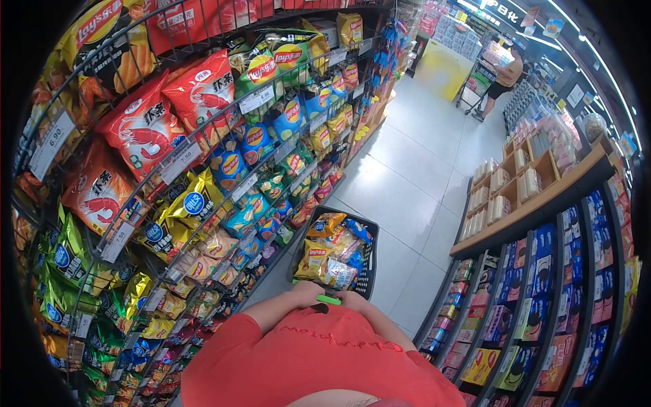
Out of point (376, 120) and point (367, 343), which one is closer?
point (367, 343)

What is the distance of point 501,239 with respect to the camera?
3.505ft

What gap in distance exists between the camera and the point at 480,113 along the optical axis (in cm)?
259.7

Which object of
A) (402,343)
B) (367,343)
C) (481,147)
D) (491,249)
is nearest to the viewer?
(367,343)

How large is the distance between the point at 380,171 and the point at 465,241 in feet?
3.33

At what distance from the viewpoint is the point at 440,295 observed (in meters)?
1.38

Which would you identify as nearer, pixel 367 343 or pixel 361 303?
pixel 367 343

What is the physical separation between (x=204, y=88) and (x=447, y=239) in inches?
79.00

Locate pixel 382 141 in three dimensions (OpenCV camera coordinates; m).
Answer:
(0.543, -0.695, 2.070)

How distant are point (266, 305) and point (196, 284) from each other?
0.40m

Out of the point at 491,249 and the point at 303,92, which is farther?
the point at 491,249

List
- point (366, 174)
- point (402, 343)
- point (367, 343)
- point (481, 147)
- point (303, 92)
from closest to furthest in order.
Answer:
1. point (367, 343)
2. point (402, 343)
3. point (303, 92)
4. point (366, 174)
5. point (481, 147)

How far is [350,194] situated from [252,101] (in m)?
1.44

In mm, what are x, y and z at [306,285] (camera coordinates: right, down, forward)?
(-74, 240, 613)

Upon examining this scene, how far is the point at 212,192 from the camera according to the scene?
1.573 feet

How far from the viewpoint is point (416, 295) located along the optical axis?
144.4 centimetres

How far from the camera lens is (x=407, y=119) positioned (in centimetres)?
232.3

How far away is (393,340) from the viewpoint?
43.2cm

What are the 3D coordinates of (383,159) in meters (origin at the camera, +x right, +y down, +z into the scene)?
(0.528, -0.475, 1.979)

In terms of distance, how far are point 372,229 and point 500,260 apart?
897 millimetres

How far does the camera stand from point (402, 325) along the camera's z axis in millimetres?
1332

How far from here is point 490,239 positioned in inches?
45.32

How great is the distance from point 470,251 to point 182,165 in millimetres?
1767
